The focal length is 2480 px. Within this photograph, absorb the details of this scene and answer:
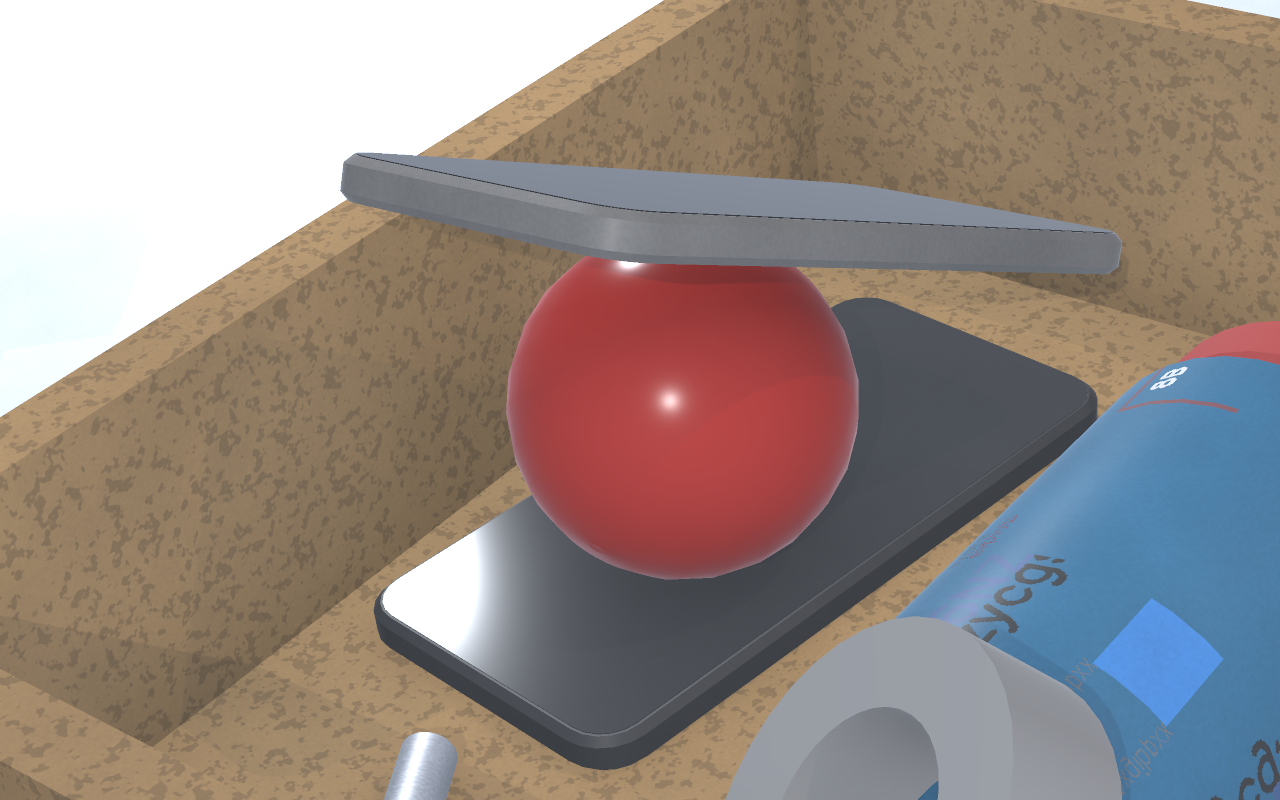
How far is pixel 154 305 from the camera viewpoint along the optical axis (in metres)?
0.613

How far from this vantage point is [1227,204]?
52.8 cm

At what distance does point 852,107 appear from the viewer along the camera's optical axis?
58.1 centimetres

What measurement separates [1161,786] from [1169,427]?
0.073 meters

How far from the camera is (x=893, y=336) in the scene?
54.6 cm

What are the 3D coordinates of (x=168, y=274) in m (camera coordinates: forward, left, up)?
(0.626, 0.119, 0.032)

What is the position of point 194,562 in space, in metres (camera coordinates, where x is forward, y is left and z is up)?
(0.462, 0.083, -0.030)

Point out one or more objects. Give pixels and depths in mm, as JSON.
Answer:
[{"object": "ball", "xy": [682, 412], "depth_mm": 438}]

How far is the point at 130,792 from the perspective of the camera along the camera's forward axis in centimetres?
34.6

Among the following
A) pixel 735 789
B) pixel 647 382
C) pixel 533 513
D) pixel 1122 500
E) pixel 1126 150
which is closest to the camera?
pixel 735 789

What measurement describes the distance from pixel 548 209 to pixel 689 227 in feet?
0.073

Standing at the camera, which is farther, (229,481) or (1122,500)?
(229,481)

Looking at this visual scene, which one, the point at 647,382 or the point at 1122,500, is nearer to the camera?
the point at 1122,500

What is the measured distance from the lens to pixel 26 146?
2.286 ft

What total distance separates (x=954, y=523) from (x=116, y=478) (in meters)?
0.165

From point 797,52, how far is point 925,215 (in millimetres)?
124

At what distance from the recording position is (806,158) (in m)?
0.592

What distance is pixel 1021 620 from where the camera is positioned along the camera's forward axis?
1.173ft
